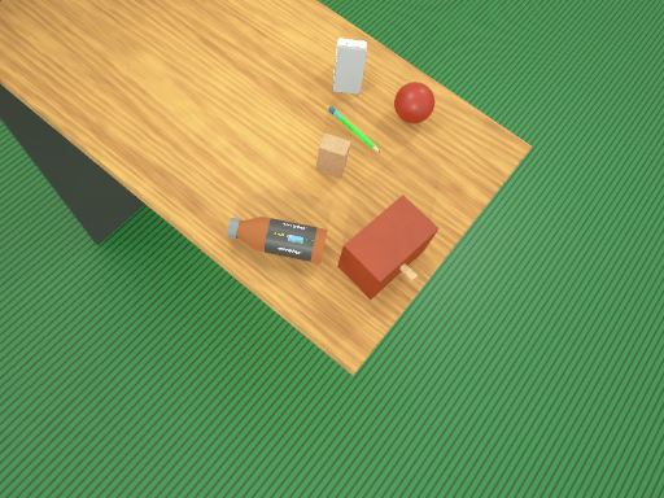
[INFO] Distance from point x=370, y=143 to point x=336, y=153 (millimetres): 104
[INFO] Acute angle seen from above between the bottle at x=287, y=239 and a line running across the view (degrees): 10
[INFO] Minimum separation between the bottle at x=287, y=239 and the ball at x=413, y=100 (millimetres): 244
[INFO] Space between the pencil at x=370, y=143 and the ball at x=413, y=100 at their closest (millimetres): 63
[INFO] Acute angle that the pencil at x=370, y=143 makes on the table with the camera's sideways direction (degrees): 45
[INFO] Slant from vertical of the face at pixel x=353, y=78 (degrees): 22
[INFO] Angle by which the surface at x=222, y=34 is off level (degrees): 0
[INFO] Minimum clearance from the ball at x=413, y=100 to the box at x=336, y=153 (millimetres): 121
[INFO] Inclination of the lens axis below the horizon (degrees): 66
